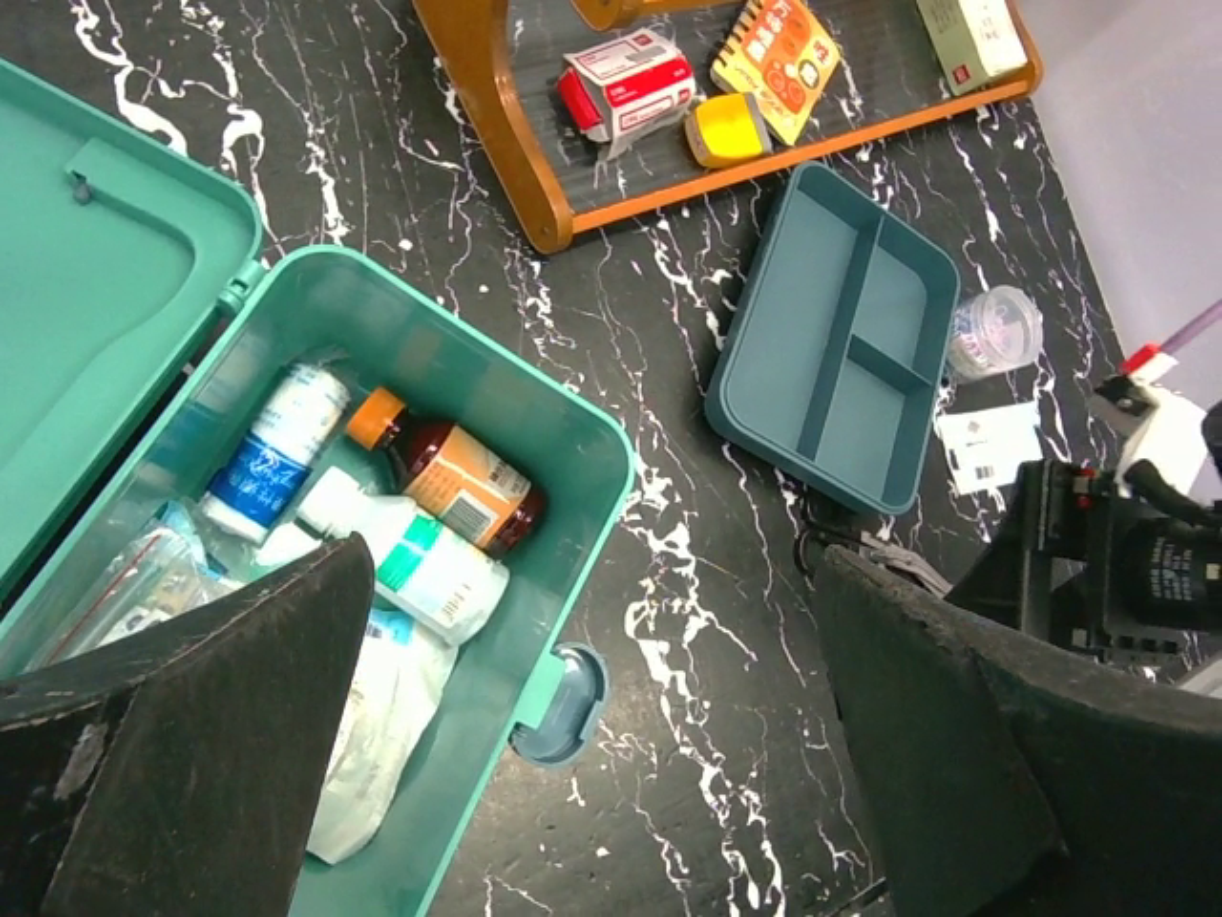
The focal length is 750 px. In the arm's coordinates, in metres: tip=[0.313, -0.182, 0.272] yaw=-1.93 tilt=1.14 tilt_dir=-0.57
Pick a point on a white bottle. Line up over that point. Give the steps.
White bottle: pixel (434, 577)
Where the gripper would land: (397, 601)
Offset right in the image ≈ 0.014 m
Offset up in the image ≈ 0.011 m
Image right, in the arm's axes = (cos(yaw), sin(yaw)) = (cos(-1.93), sin(-1.93)) = (-0.352, -0.936)
Image up, in the arm's axes = (-sin(yaw), cos(yaw)) = (0.936, -0.352)
Move = offset right * image right + offset up * image up = 0.014 * (-0.352, -0.936) + 0.011 * (0.936, -0.352) = (0.005, -0.017) m
New position = tip + move = (0.313, -0.182) + (0.005, -0.017) = (0.318, -0.199) m
Length of the move = sqrt(0.005^2 + (-0.017)^2) = 0.018 m
Lined up before moving (within 0.02 m)? 0.018 < 0.02, so yes
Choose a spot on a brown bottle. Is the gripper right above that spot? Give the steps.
Brown bottle: pixel (461, 482)
Where the gripper would land: (397, 601)
Offset right in the image ≈ 0.024 m
Offset up in the image ≈ 0.056 m
Image right, in the arm's axes = (cos(yaw), sin(yaw)) = (cos(-1.93), sin(-1.93)) = (-0.352, -0.936)
Image up, in the arm's axes = (-sin(yaw), cos(yaw)) = (0.936, -0.352)
Move = offset right * image right + offset up * image up = 0.024 * (-0.352, -0.936) + 0.056 * (0.936, -0.352) = (0.044, -0.042) m
New position = tip + move = (0.313, -0.182) + (0.044, -0.042) = (0.357, -0.224) m
Length of the move = sqrt(0.044^2 + (-0.042)^2) = 0.061 m
Lined up (within 0.02 m)? 0.061 >= 0.02, so no
